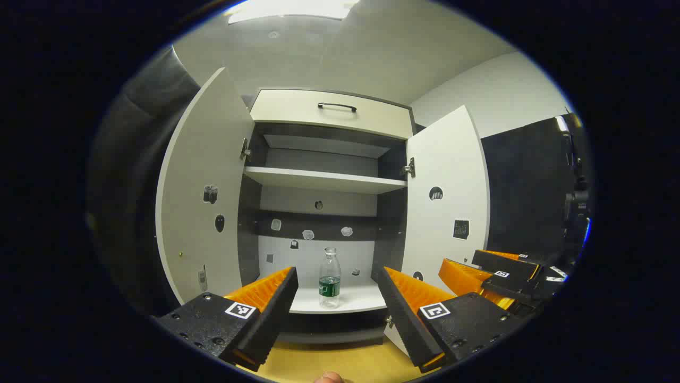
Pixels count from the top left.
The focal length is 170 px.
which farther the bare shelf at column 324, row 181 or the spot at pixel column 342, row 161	spot at pixel column 342, row 161
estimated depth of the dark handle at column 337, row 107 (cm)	43.0
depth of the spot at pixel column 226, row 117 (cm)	21.6
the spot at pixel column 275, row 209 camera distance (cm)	60.8
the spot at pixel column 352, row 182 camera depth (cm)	47.9
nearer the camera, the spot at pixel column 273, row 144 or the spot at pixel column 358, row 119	spot at pixel column 358, row 119
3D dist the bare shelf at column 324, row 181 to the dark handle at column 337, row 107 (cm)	25.1
